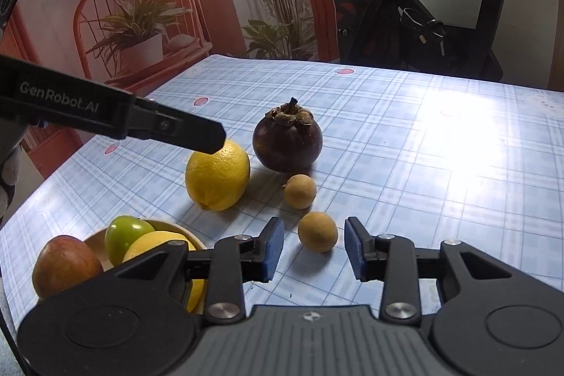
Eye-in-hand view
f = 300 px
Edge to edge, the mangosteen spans 0.058m.
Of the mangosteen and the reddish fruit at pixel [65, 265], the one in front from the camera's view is the reddish fruit.
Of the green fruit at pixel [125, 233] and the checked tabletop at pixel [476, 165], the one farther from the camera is the checked tabletop.
